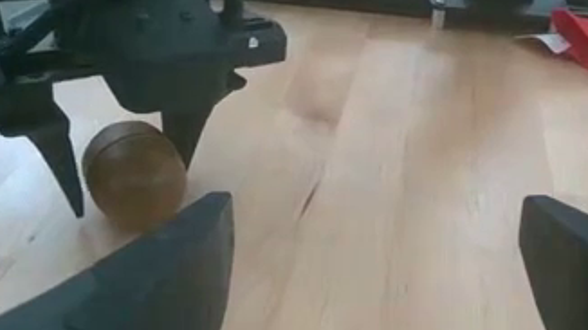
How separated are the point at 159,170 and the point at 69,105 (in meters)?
0.16

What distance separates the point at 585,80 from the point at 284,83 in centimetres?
24.5

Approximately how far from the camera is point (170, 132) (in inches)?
12.93

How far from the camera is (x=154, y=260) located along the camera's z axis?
3.18 inches

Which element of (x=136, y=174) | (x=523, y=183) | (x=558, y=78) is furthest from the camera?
(x=558, y=78)

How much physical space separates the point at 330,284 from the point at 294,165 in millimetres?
101

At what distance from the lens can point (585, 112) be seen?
1.397 ft

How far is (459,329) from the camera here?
27.6cm

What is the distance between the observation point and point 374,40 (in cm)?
52.1

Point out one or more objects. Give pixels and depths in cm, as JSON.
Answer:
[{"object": "fruit", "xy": [134, 170], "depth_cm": 30.5}]

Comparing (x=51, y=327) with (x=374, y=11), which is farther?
(x=374, y=11)

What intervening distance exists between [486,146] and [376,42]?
0.556 ft

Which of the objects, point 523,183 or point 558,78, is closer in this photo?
point 523,183

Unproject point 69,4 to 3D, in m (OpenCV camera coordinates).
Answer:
(-0.101, -0.072, 0.264)

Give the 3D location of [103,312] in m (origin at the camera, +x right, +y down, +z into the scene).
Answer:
(-0.021, 0.016, 0.067)

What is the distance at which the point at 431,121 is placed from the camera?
41.6cm

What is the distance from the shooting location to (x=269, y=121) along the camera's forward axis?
417mm

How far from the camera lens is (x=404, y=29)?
539 mm
